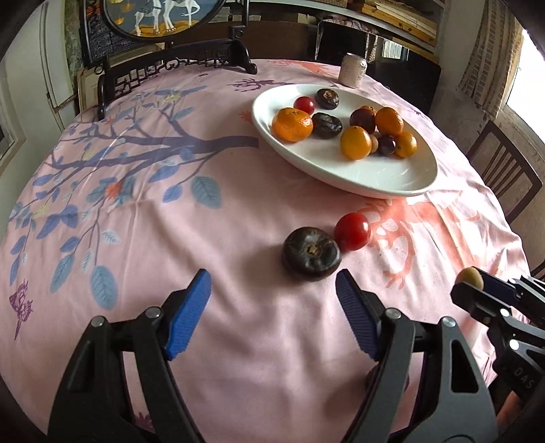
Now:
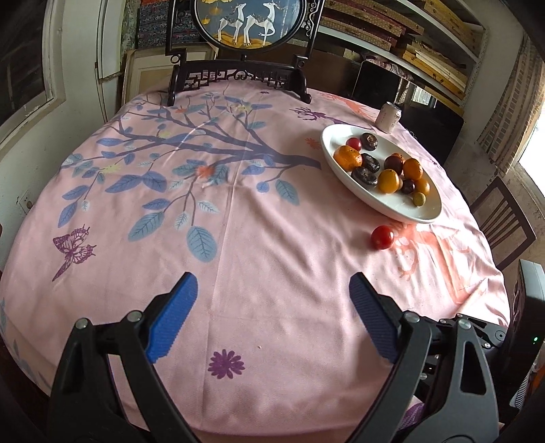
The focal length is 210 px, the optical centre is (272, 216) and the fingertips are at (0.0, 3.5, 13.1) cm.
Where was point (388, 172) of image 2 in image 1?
[352, 130]
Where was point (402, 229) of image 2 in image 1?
[386, 208]
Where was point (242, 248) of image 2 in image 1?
[143, 287]
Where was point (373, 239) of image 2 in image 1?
[337, 237]
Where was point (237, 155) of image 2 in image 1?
[150, 158]
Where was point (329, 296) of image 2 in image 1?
[264, 345]
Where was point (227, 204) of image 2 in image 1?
[129, 228]
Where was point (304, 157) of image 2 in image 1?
[235, 136]
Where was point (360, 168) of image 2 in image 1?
[314, 134]
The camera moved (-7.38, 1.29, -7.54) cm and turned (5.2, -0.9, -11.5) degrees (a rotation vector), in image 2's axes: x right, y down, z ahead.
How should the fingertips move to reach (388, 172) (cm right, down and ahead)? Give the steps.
Match in image 1: (352, 130)
Lens distortion: too large to triangulate
Estimated depth ≈ 28.1 cm
Right of the camera ≈ 17.8 cm
Down from the camera ≈ -6.7 cm
From the fingertips = (right, down, depth) - fingertips = (17.8, -6.7, 28.1) - (0.0, 3.5, 13.1) = (17.8, -10.2, 15.0) cm
Is that point where the fingertips would close? no
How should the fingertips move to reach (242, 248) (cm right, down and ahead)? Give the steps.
Match in image 1: (143, 287)
Lens distortion: too large to triangulate
Estimated depth ≈ 19.9 cm
Right of the camera = (x - centre x) * depth / focal length = (242 - 272) * 19.9 / 210 = -2.8 cm
Down from the camera = (y - centre y) * depth / focal length = (248 - 216) * 19.9 / 210 = 3.0 cm
From the fingertips = (right, down, depth) - fingertips = (-2.8, 3.0, 19.9) - (0.0, 3.5, 13.1) = (-2.8, -0.5, 6.8) cm
Is that point where the fingertips would close? no
